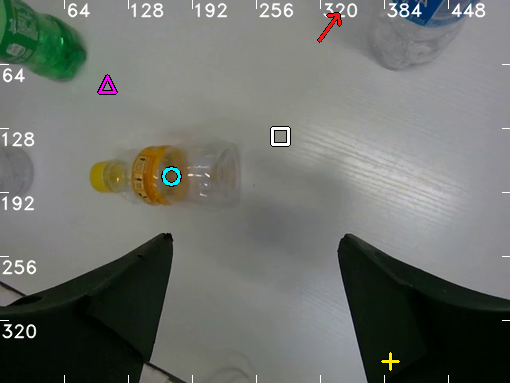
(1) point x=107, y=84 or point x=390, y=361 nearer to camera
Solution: Point x=390, y=361, by the look of it.
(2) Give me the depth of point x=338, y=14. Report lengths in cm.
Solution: Estimated at 28.1cm.
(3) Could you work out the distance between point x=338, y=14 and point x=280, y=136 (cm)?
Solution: Just about 12.0cm.
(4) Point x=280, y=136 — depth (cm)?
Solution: It's roughly 30.2cm from the lens.
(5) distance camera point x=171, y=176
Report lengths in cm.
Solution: About 29.2cm.
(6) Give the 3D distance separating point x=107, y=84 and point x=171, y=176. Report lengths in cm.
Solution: Best guess: 13.7cm.
